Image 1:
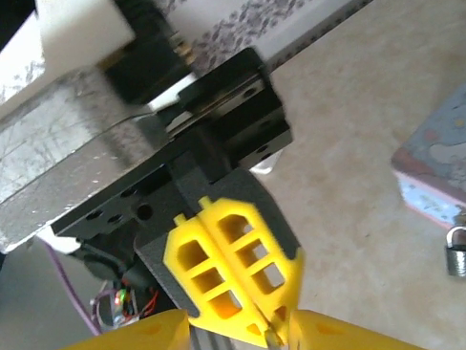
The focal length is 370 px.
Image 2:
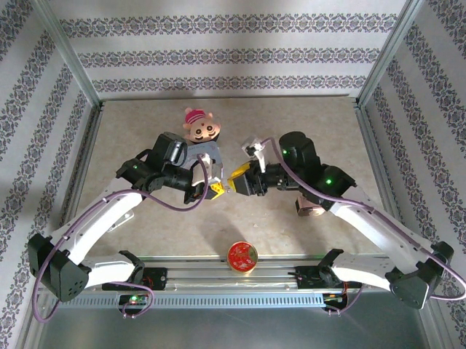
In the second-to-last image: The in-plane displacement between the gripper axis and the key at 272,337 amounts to 1.2 centimetres to the right and 4.0 centimetres down.
